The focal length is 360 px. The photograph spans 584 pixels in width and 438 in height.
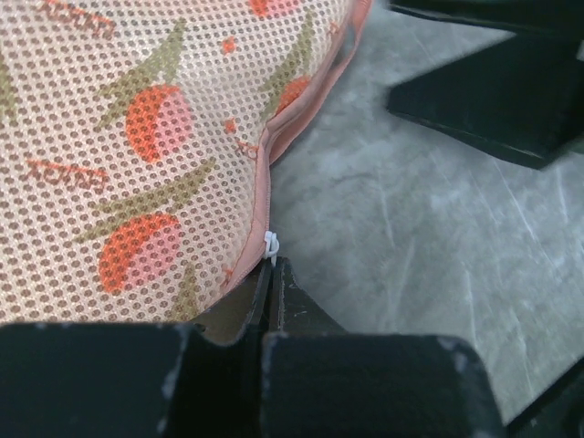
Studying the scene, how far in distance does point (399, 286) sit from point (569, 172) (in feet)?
0.536

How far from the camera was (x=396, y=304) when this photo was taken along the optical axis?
18.9cm

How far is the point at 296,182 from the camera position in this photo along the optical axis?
181mm

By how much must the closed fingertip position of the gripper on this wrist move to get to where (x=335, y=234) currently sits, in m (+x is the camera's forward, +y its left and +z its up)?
(0.034, -0.029, 0.011)

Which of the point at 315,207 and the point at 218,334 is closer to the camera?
the point at 218,334

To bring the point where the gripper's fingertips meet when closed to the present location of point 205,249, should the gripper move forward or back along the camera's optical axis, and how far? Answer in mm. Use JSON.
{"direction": "back", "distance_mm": 21}

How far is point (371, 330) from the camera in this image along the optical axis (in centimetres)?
18.2

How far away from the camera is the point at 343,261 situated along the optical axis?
0.600 feet

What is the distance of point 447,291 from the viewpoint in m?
0.200

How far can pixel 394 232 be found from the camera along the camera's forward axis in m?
0.195

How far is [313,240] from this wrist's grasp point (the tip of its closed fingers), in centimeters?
3.6

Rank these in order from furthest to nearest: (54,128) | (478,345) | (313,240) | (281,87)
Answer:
(478,345)
(313,240)
(281,87)
(54,128)

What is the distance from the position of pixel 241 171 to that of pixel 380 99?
4.42 inches

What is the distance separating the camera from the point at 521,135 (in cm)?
16.2

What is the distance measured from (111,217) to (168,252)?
2.3cm

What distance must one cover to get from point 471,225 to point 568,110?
0.077 metres

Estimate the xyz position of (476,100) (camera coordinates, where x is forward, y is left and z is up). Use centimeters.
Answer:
(16.8, -8.8, 5.7)

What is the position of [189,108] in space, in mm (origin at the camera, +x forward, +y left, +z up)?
(133, 38, 42)

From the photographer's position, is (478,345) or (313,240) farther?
(478,345)

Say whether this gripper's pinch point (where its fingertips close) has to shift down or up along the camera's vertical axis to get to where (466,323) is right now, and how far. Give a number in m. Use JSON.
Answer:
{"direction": "down", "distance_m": 0.040}

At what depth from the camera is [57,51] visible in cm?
12.2

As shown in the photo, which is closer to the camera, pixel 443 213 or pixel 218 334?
pixel 218 334

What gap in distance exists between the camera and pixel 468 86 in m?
0.170

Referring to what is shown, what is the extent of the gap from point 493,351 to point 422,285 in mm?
61

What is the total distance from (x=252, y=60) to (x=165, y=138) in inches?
1.93

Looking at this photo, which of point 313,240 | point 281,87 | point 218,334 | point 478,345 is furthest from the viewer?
point 478,345

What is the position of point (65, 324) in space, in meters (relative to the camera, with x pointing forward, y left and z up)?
(0.034, 0.022, -0.010)
